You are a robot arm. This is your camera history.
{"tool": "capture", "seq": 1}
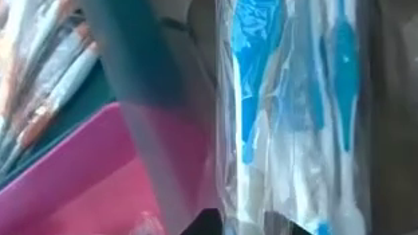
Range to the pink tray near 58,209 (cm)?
Approx. 31.2 centimetres
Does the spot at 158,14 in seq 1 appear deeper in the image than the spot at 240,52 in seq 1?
Yes
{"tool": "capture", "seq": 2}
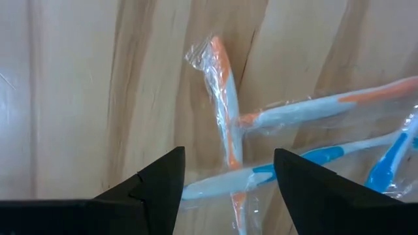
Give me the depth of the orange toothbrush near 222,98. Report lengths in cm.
Approx. 13.6 centimetres
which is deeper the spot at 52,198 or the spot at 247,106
The spot at 52,198
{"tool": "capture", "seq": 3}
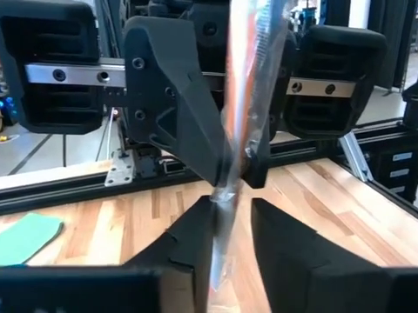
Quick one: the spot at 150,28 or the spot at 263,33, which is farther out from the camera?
The spot at 150,28
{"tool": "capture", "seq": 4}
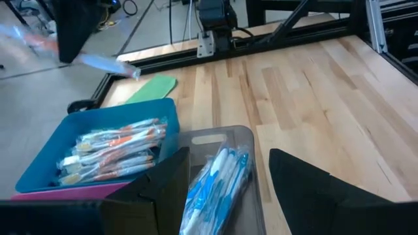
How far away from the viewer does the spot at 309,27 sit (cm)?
Approx. 61.2 centimetres
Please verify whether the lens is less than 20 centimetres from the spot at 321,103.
No
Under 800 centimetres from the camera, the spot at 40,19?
Yes
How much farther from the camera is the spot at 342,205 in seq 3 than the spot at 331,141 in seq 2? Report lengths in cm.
28.2 centimetres
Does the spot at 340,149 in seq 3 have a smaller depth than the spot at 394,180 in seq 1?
No
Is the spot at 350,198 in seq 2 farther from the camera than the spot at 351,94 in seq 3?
No
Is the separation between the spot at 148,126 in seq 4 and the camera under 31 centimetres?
No
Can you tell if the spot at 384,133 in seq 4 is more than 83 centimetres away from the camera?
No
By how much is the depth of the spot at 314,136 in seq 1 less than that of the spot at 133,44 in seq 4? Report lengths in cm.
295.4 centimetres
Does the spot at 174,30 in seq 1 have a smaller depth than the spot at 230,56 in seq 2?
No
